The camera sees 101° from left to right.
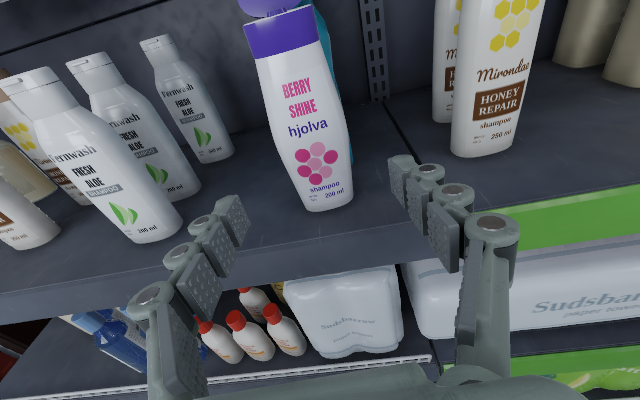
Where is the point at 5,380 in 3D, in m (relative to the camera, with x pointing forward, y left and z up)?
(0.566, 0.678, -0.389)

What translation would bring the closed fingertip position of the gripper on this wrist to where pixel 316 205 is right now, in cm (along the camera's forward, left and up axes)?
(10.4, 0.1, -0.5)

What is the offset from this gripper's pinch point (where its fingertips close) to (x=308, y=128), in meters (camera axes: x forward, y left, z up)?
(0.053, 0.006, 0.056)

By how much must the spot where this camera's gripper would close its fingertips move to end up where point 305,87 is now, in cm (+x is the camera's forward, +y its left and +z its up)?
(3.7, 0.8, 8.1)

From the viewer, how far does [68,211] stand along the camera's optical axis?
15.91 inches

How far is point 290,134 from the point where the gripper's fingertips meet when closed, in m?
0.079

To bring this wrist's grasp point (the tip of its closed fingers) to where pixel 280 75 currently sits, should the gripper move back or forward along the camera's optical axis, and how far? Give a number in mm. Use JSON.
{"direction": "forward", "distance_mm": 32}

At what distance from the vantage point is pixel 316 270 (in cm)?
24.1

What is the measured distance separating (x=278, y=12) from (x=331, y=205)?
15.7 centimetres

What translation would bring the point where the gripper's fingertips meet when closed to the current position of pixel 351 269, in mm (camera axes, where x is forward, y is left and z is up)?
(89, -31, -62)

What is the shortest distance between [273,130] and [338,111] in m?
0.053

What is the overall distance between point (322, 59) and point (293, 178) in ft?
0.323

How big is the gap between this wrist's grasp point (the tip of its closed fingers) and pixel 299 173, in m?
0.084

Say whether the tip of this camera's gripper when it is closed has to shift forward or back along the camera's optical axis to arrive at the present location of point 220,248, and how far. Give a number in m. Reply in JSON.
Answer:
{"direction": "back", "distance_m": 0.024}

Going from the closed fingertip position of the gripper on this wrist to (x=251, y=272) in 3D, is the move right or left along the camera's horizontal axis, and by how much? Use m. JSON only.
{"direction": "left", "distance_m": 0.062}

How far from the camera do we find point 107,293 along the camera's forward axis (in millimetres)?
267

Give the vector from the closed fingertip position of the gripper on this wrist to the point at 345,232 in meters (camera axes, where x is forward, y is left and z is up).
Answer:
(0.081, -0.025, -0.028)

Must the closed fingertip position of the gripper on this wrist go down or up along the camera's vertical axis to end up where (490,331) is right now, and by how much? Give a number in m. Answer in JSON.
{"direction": "down", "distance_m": 0.029}

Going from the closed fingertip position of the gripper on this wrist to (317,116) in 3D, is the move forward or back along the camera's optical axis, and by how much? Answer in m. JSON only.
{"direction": "forward", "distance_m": 0.049}

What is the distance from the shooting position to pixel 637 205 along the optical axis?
19.7 centimetres
